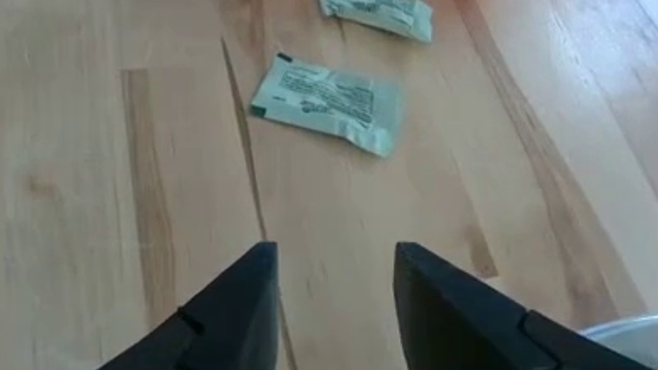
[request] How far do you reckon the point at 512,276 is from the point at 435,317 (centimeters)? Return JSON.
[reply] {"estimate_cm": 14.2}
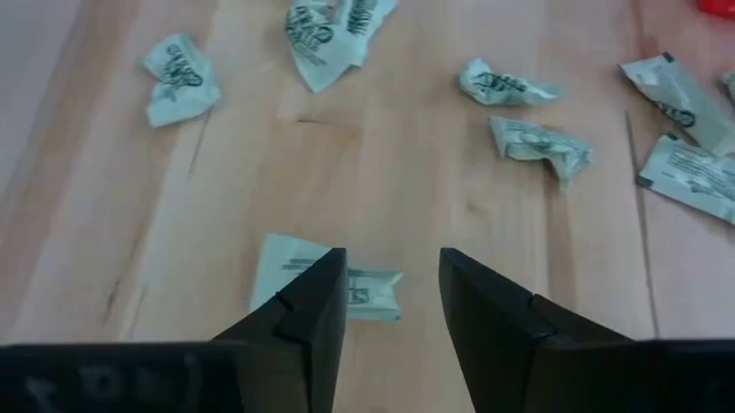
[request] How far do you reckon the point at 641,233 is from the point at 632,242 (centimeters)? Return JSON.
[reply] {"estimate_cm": 0.7}
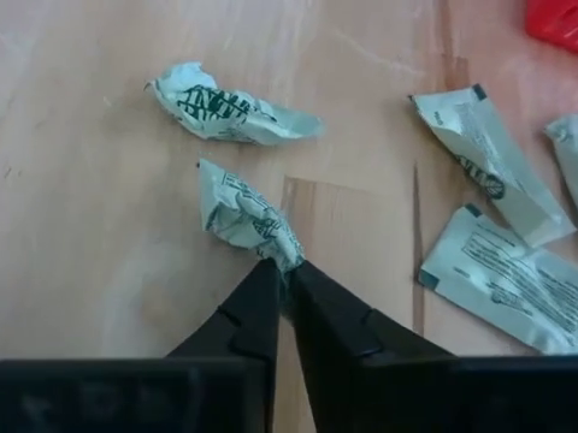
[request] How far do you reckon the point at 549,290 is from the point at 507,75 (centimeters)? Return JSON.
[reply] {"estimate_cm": 8.5}
